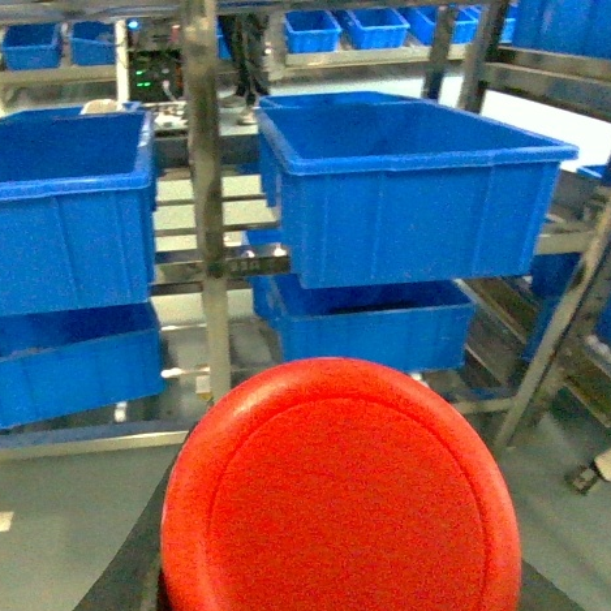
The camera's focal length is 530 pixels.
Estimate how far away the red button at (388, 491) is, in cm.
6.7
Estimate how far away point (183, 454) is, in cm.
6.7
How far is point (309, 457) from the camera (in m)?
0.064
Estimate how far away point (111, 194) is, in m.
0.602
